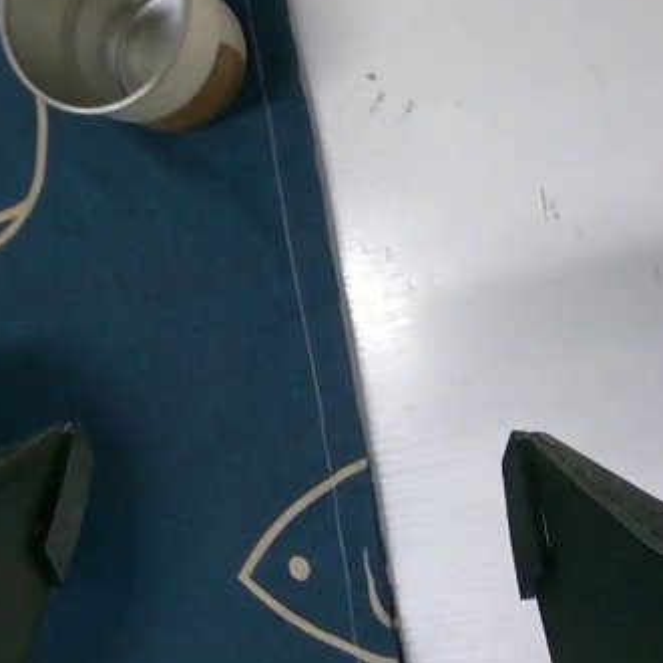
<question>Quick check: fingertips to the cup, along the approach axis, how far?</question>
<answer>About 253 mm</answer>
<question>How far do the fingertips need to slide left or right to match up with the cup?</question>
<answer>89 mm to the left</answer>
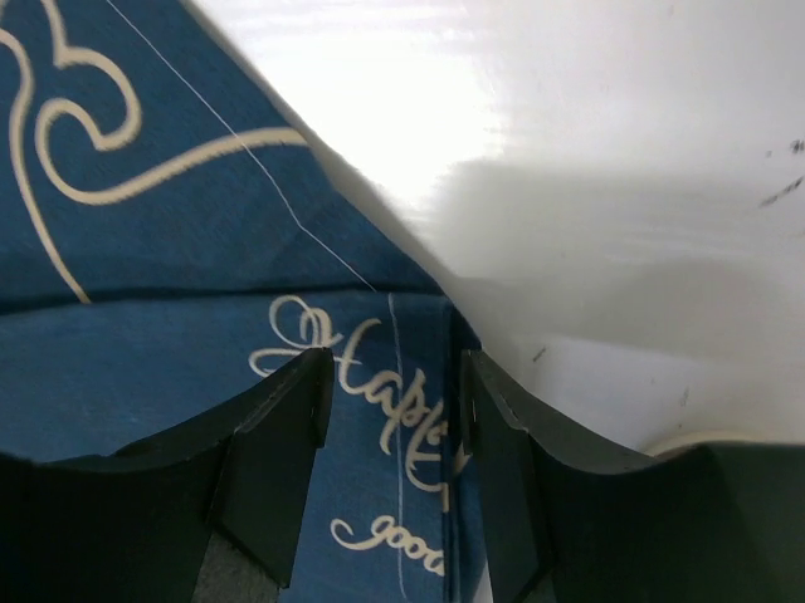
<question>Quick check: fingertips to the navy cloth at (151, 364), along the approach axis, how far?</question>
<answer>About 20 mm</answer>
<question>How far do the fingertips need to slide left or right to match up with the navy cloth at (151, 364)?</question>
<answer>96 mm to the left</answer>
